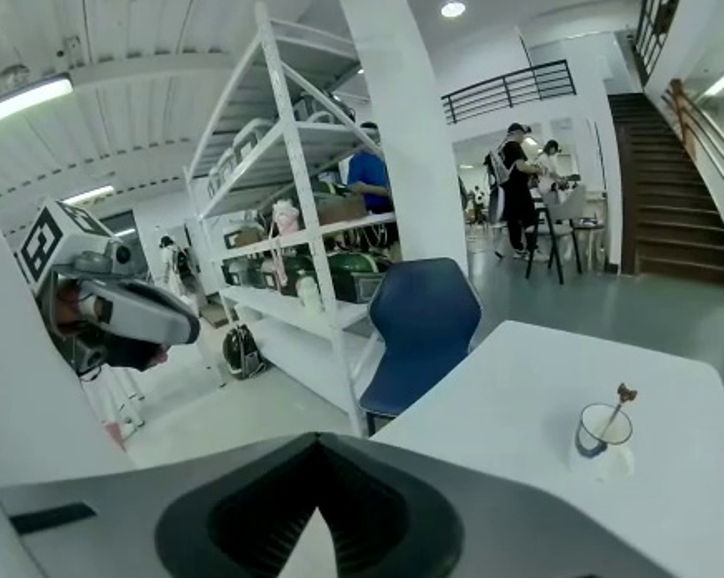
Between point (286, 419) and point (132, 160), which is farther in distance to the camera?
point (132, 160)

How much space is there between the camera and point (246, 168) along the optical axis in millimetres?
1141

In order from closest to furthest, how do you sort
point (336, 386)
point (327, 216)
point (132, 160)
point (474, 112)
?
point (327, 216) < point (336, 386) < point (132, 160) < point (474, 112)

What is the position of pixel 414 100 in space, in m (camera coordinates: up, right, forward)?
(0.846, 0.253, 1.011)

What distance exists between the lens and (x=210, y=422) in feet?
4.640

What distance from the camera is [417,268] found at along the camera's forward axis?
1.087 m

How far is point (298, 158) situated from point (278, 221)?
399 millimetres

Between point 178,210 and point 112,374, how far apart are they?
4.343m

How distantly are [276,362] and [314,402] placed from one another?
1.673 feet

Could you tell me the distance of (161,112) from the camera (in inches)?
84.42

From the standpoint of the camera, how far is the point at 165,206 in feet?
13.819

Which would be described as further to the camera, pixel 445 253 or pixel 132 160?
pixel 132 160

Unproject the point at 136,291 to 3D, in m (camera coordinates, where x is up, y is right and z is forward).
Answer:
(0.003, -0.215, 0.186)

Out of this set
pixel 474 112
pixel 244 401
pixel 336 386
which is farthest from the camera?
pixel 474 112

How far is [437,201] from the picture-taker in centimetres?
112.6

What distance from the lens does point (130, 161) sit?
278.4cm

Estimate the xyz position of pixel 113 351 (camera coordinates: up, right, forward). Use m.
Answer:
(-0.056, -0.241, 0.171)

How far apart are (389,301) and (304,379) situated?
84.9 centimetres

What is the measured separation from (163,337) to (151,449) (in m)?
1.908

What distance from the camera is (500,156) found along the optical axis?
108.93 inches

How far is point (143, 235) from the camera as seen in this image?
399.4 centimetres

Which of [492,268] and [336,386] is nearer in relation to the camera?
[336,386]

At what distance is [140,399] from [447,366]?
104.25 inches
